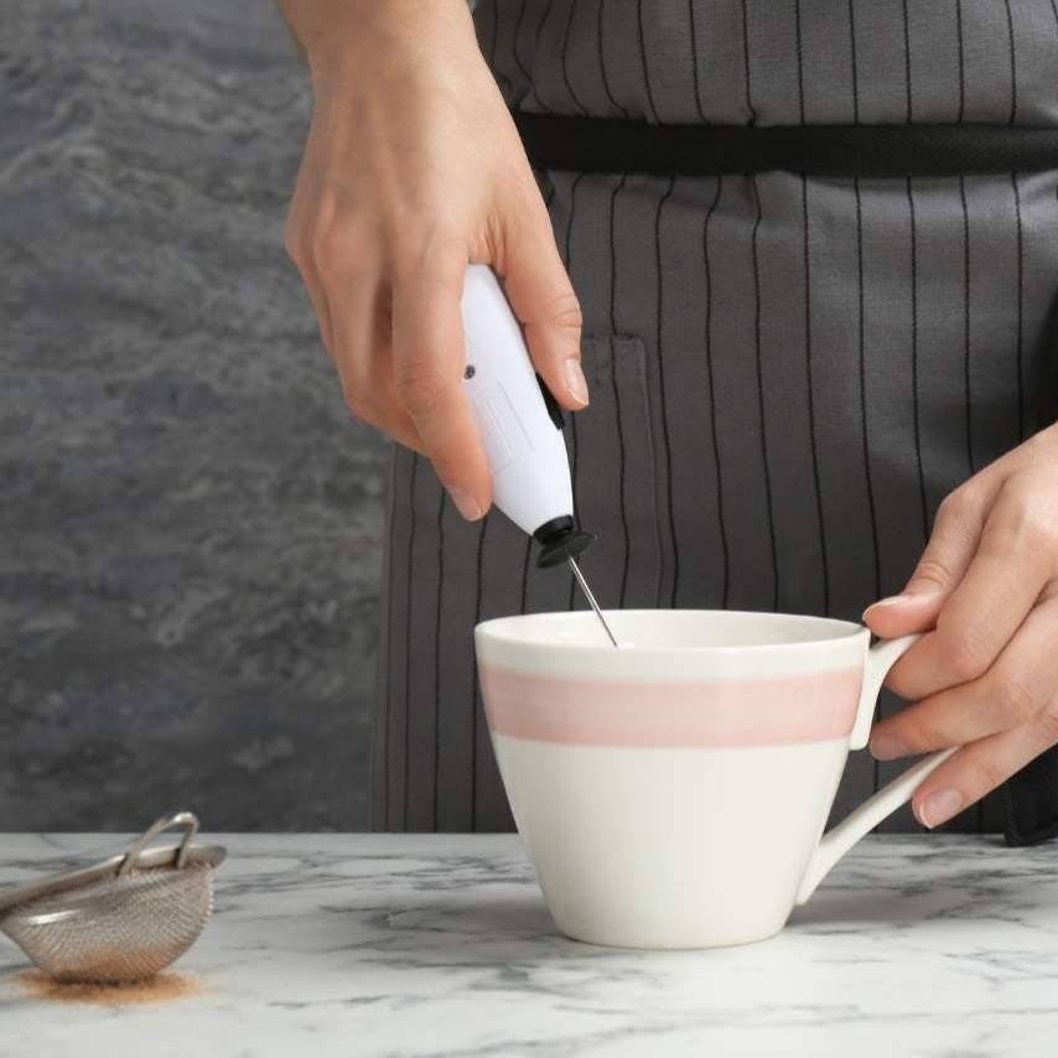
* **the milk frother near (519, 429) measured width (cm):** 2.8
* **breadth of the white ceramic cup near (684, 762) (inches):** 5.4
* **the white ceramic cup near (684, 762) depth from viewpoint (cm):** 94.2
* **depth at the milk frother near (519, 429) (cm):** 101.8
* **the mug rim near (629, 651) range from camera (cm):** 93.7
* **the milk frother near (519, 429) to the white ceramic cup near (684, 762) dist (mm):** 140
